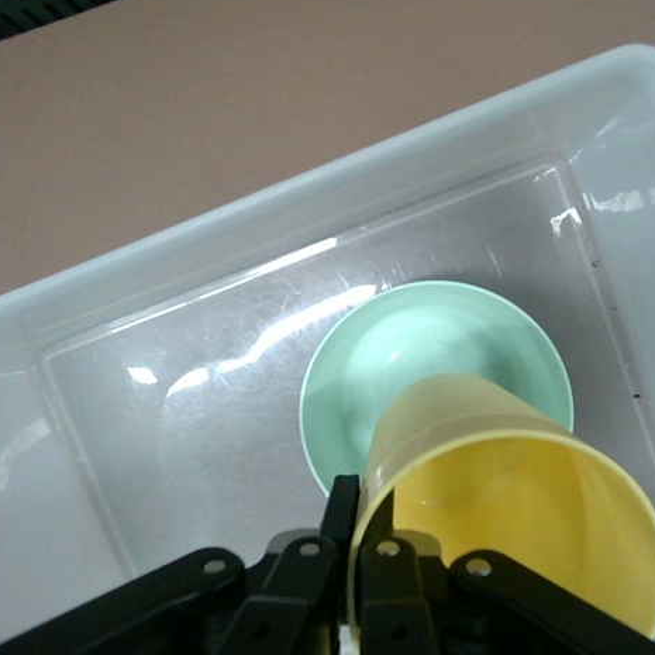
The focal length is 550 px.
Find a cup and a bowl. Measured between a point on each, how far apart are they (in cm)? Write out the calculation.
Cup: pixel (534, 507), depth ≈ 20.3 cm
Bowl: pixel (428, 354), depth ≈ 28.1 cm
Difference across the image ≈ 6.3 cm
Depth difference = 28.1 − 20.3 = 7.8 cm
Straight-line distance = √(difference across the image² + depth difference²) = √(6.3² + 7.8²) = 10.0 cm
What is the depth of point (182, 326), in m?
0.287
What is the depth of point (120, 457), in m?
0.294
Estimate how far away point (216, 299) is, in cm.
28.4
